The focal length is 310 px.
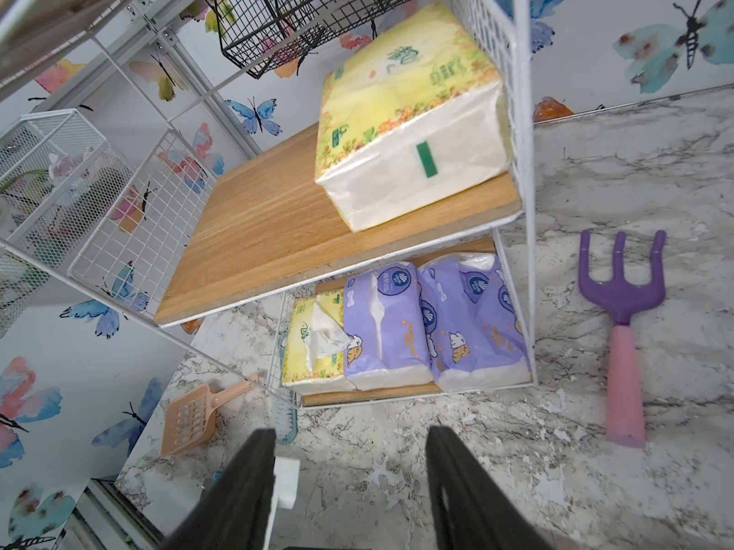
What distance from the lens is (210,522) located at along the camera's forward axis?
5.8cm

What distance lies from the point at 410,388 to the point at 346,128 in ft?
0.981

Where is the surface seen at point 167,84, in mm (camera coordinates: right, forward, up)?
(-429, 622, 380)

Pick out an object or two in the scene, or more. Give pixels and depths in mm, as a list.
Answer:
- purple fork (621, 281): 359 mm
- yellow-green pack (409, 124): 143 mm
- yellow pack (312, 347): 390 mm

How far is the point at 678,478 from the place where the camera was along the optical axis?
27.2cm

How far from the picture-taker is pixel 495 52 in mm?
142

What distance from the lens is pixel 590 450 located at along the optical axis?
0.301 metres

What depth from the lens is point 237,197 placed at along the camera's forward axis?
12.07 inches

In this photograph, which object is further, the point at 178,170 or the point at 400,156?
the point at 178,170

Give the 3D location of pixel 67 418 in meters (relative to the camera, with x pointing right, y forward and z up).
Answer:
(-0.527, 0.499, -0.236)

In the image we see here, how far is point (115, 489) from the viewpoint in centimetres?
49.7

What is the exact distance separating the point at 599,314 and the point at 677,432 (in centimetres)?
11.2

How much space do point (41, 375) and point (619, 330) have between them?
2.663ft

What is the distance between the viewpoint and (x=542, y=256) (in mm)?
415

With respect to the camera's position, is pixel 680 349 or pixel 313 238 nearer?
pixel 313 238

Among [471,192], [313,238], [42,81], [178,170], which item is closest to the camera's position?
[471,192]

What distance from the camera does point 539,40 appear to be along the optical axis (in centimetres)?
47.7

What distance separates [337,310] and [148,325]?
0.226 m
